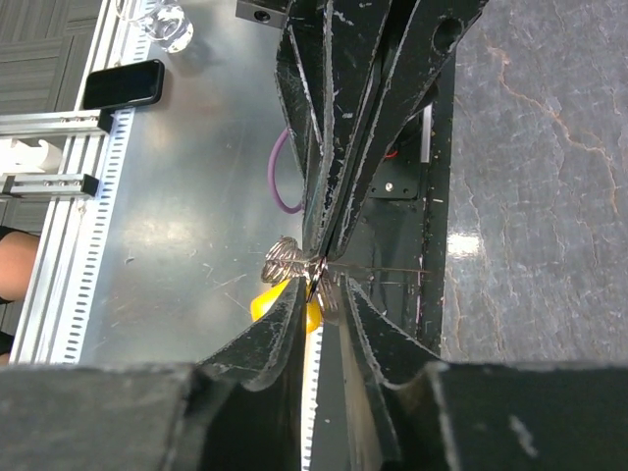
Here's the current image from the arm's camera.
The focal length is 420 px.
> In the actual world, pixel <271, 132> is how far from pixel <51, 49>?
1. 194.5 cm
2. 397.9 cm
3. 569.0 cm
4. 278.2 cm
1.
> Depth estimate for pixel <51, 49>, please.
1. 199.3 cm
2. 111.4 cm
1.
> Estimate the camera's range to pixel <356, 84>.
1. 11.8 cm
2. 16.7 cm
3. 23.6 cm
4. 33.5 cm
1.
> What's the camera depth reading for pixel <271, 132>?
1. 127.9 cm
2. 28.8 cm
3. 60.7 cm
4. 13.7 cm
3.
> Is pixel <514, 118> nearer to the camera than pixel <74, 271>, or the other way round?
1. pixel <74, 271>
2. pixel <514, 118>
2.
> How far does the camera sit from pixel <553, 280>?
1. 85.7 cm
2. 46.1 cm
2.
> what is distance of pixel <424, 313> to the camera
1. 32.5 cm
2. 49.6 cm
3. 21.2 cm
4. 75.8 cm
2.
